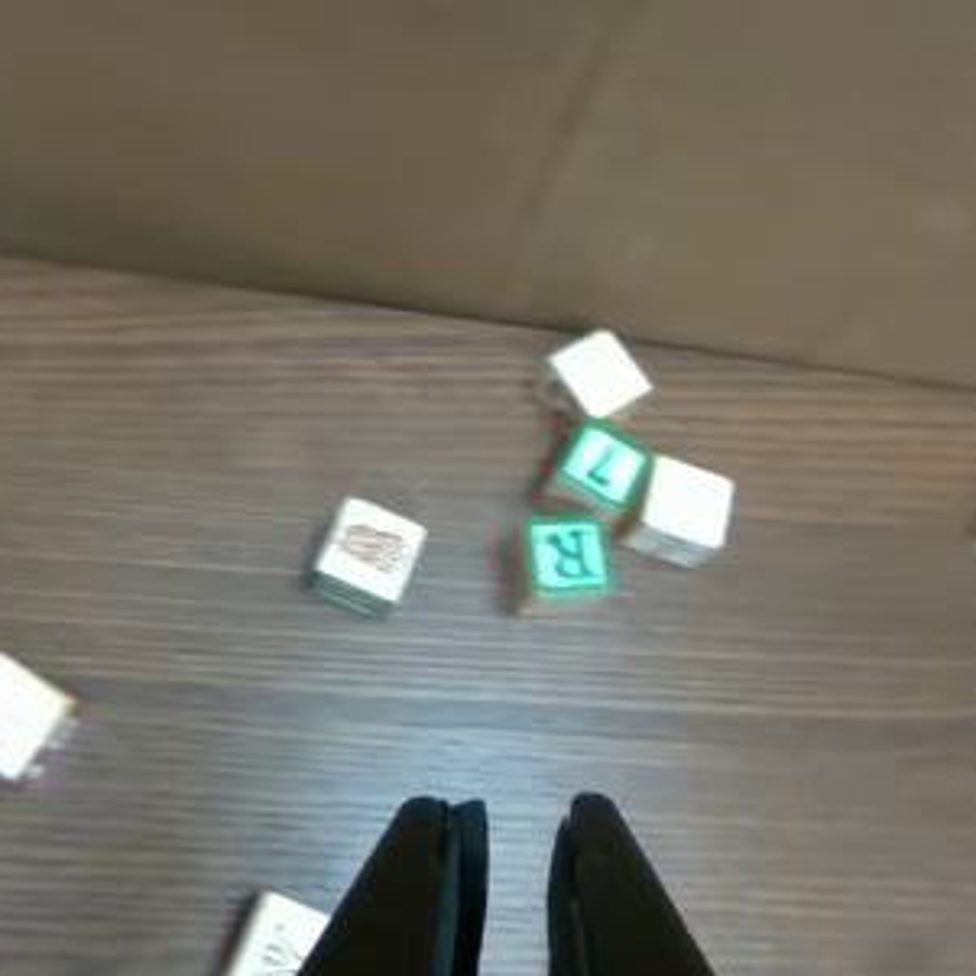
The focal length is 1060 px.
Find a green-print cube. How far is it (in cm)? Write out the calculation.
Pixel: (604, 462)
Opposite edges: (562, 455), (641, 494)
Span in pixels = sqrt((641 - 562)**2 + (494 - 455)**2) = 88 px
Physical span ~ 3.5 cm
Depth = focal length * physical span / span in pixels = 1060 * 3.5 / 88 = 42.2 cm
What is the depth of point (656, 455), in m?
0.46
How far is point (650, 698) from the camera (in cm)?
41.9
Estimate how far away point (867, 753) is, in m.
0.43
